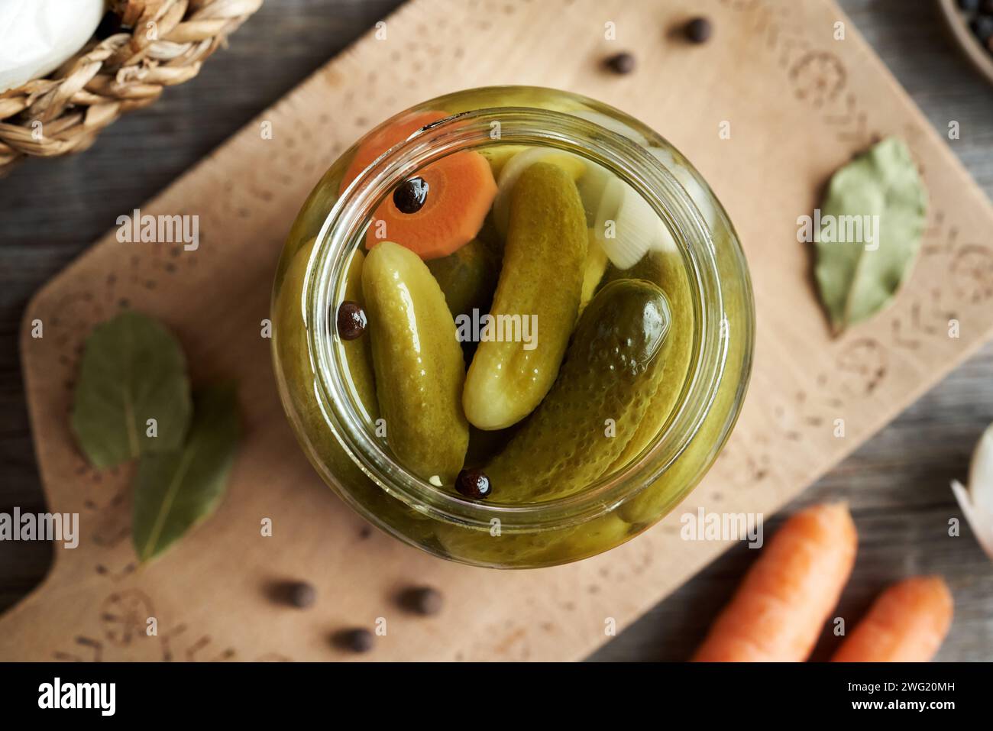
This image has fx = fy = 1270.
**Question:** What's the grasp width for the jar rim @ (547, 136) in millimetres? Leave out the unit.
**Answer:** 94

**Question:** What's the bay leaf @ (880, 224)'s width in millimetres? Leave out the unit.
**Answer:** 27

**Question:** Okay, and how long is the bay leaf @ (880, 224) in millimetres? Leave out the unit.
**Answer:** 54

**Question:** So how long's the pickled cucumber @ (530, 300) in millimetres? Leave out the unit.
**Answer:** 54

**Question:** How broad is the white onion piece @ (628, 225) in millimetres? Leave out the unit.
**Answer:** 17

